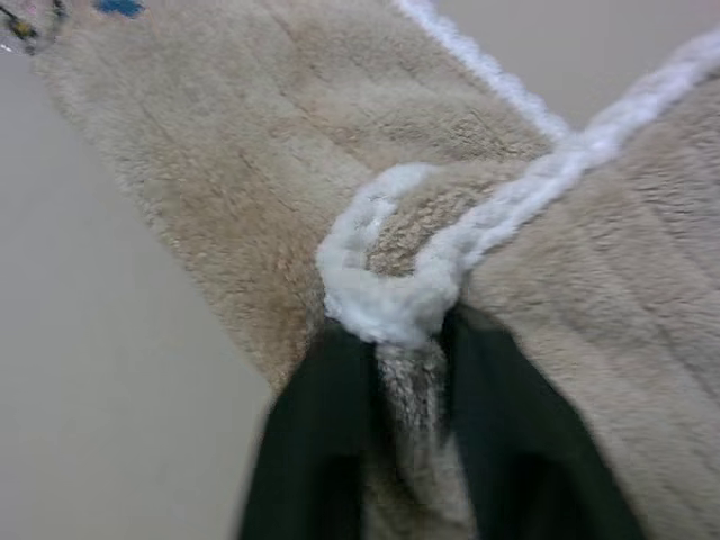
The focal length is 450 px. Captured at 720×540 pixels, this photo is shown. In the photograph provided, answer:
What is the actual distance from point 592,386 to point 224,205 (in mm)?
84

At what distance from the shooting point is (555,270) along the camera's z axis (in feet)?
0.286

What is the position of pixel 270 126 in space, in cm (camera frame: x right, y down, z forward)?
(-2.0, -3.5, 10.7)

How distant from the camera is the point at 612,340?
0.085m

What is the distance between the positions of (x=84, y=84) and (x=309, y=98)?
5.7cm

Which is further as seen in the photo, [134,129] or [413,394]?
[134,129]

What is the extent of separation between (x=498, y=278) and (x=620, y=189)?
0.104 ft

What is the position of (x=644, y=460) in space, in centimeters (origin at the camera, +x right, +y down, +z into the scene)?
(5.3, 3.5, 7.9)

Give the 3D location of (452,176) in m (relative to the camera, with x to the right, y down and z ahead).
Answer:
(0.021, -0.020, 0.096)

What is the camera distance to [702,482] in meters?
0.079

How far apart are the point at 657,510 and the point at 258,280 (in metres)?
0.085

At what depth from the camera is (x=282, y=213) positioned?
9.8cm

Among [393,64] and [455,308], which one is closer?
[455,308]

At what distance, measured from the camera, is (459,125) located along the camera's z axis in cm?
10.9

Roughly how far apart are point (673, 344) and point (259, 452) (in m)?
0.078

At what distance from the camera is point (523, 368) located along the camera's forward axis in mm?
68

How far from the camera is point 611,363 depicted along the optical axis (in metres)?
0.085

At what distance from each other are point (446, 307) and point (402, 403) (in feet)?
0.060

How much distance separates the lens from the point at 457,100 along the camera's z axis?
111mm

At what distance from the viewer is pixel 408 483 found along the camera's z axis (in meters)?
0.079
